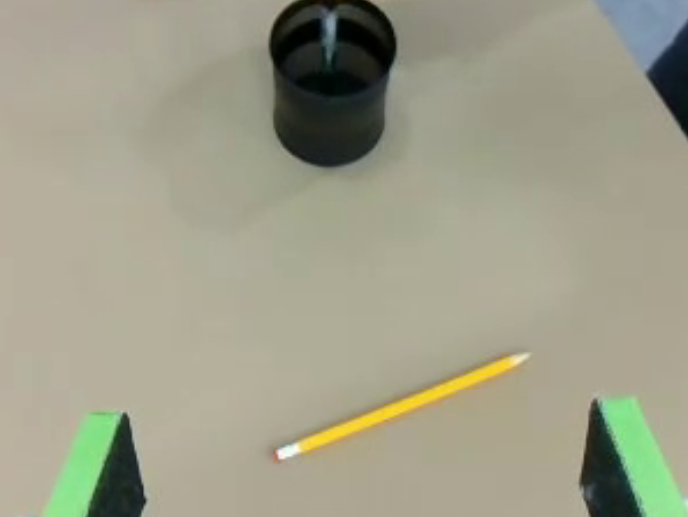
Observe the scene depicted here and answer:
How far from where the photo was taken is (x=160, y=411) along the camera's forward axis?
53.8 centimetres

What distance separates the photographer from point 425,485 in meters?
0.528

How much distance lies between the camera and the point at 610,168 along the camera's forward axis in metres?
0.610

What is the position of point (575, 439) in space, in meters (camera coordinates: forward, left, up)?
(0.541, -0.154, -0.122)

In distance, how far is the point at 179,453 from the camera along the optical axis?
1.737 feet

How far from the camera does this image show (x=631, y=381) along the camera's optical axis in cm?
55.5

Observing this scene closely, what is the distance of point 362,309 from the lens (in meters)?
0.568

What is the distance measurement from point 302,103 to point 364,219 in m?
0.102

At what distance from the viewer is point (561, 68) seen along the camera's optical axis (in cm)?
63.8

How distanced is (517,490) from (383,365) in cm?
12.2

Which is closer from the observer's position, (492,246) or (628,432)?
(628,432)

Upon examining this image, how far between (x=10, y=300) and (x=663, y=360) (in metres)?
0.459

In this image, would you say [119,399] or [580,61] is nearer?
[119,399]

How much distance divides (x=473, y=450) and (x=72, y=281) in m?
0.295

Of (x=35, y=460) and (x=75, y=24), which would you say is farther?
(x=75, y=24)

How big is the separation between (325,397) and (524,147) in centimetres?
23.6

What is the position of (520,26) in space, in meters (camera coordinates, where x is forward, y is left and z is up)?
(0.650, -0.142, 0.185)

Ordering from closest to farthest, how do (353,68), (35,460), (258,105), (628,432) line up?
(628,432) → (35,460) → (353,68) → (258,105)

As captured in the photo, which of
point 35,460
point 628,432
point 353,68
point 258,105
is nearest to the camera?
point 628,432

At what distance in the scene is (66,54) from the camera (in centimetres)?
62.7

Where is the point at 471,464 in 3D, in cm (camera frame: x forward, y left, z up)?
(53.4, -8.2, -13.5)

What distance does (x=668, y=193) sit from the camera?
604 mm

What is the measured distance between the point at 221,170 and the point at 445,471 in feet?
0.859
